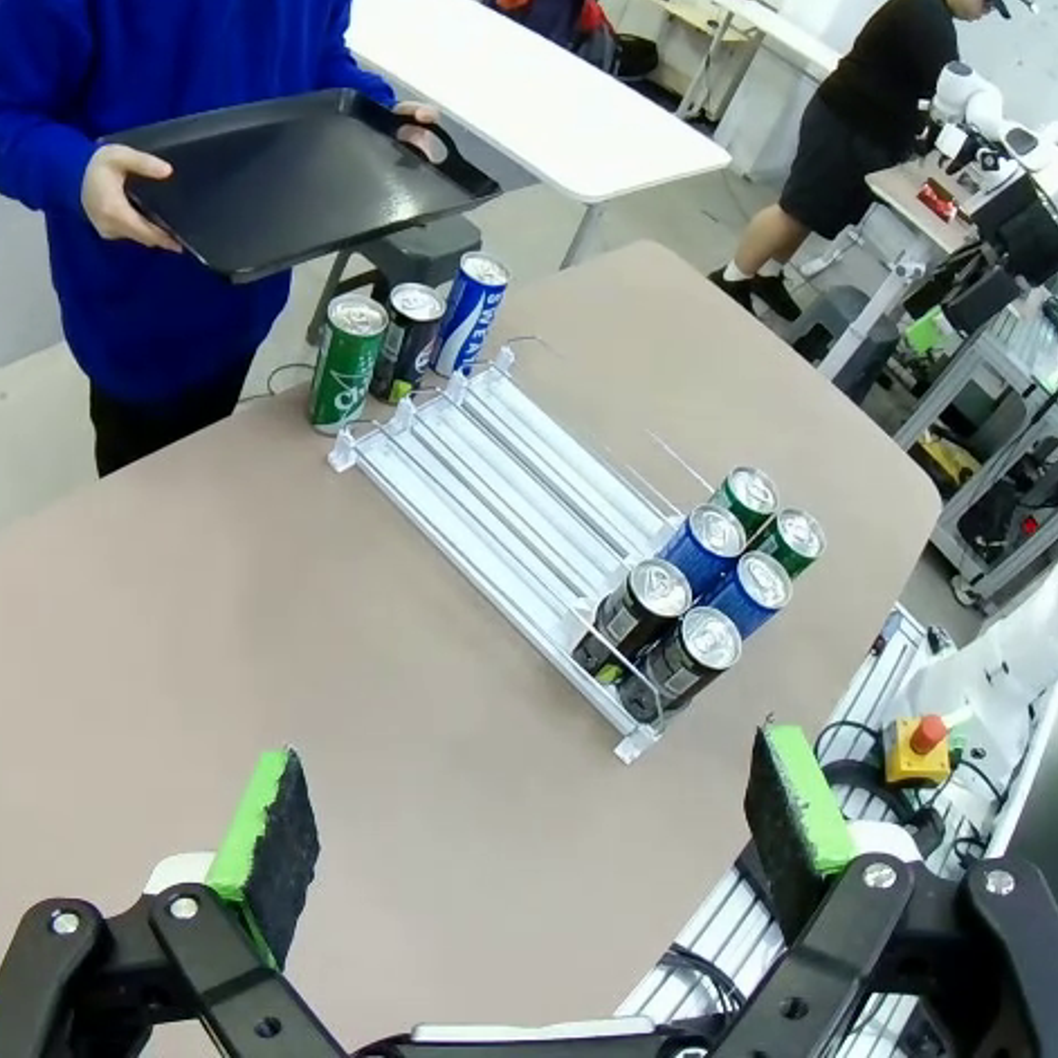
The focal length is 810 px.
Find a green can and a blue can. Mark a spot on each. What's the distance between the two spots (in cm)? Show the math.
Green can: pixel (746, 490), depth ≈ 66.7 cm
Blue can: pixel (755, 587), depth ≈ 60.9 cm
Difference in the image plane ≈ 7.9 cm
Depth difference = 66.7 − 60.9 = 5.8 cm
Straight-line distance = √(difference in the image plane² + depth difference²) = √(7.9² + 5.8²) = 9.8 cm
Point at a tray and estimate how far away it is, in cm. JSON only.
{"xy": [281, 183], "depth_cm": 72.4}
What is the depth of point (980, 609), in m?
2.313
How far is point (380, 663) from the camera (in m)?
0.637
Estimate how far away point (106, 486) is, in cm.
64.9
